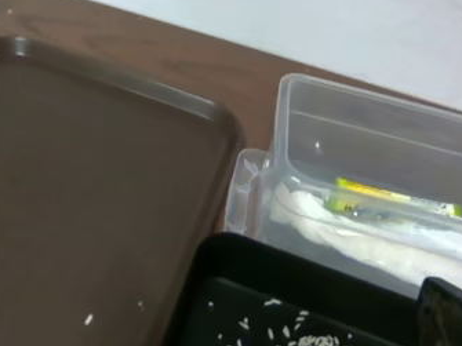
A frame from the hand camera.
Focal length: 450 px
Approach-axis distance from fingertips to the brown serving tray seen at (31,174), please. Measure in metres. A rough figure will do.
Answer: 0.25
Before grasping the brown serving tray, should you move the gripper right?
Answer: No
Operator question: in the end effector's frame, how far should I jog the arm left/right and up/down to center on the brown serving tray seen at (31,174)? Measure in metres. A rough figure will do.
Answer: left: 0.13 / down: 0.10
